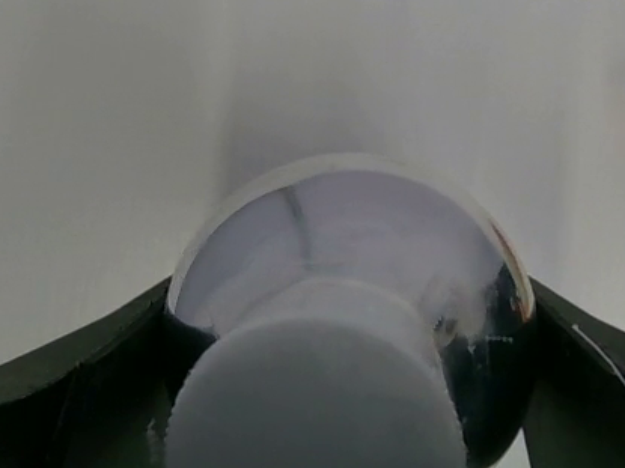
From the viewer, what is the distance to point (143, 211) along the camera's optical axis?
0.23 meters

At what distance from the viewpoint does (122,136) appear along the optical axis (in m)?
0.23

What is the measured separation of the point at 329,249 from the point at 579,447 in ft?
0.17

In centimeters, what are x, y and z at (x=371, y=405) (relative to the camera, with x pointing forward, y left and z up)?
(7.1, -0.7, -2.1)

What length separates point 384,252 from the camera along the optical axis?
9.6 centimetres

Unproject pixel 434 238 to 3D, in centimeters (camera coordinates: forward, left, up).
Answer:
(10.1, -2.1, -0.1)

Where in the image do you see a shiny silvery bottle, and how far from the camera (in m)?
(332, 237), 0.097 m

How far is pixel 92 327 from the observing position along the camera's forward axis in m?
0.11

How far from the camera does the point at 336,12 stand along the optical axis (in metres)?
0.23

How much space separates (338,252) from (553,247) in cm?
16.6

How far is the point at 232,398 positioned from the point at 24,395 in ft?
0.09

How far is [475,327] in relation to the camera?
9.9 centimetres

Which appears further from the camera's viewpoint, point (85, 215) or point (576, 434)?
point (85, 215)

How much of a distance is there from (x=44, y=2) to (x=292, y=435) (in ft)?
0.69

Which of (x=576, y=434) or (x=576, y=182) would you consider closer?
(x=576, y=434)

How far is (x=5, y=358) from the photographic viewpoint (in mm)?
226

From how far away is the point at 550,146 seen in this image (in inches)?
9.06

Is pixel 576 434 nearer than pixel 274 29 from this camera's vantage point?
Yes
